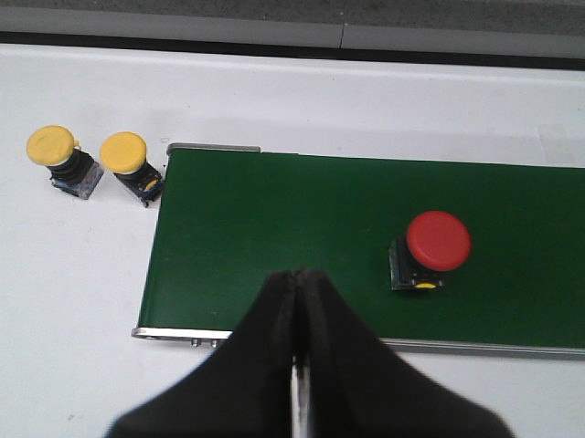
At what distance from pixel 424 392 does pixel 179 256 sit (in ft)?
0.974

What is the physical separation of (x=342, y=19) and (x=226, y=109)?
149 mm

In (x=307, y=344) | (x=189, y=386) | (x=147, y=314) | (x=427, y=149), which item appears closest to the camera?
(x=189, y=386)

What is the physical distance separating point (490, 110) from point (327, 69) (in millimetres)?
181

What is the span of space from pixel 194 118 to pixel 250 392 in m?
0.434

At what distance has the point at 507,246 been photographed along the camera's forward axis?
1.142 feet

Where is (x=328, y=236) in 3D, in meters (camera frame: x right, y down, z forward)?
(0.028, 0.030, 0.350)

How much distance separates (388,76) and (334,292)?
17.30 inches

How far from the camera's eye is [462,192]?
367mm

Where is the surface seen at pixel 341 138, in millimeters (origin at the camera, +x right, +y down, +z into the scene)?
(50, -63, 466)

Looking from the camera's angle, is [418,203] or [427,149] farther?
[427,149]

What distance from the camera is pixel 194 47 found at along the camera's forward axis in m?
0.510

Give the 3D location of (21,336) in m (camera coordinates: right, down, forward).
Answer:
(-0.228, 0.115, 0.379)

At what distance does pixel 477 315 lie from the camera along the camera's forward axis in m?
0.326

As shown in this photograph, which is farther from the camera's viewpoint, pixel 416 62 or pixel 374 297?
pixel 416 62

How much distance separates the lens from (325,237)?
349 mm

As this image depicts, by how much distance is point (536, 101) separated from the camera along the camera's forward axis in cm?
49.1

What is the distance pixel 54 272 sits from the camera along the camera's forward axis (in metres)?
0.401

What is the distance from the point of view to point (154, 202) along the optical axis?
432 mm

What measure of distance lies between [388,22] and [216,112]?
19.8 cm

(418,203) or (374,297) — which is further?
(418,203)

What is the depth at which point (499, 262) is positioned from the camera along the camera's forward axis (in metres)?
0.343

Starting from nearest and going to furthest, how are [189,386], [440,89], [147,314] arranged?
[189,386] < [147,314] < [440,89]
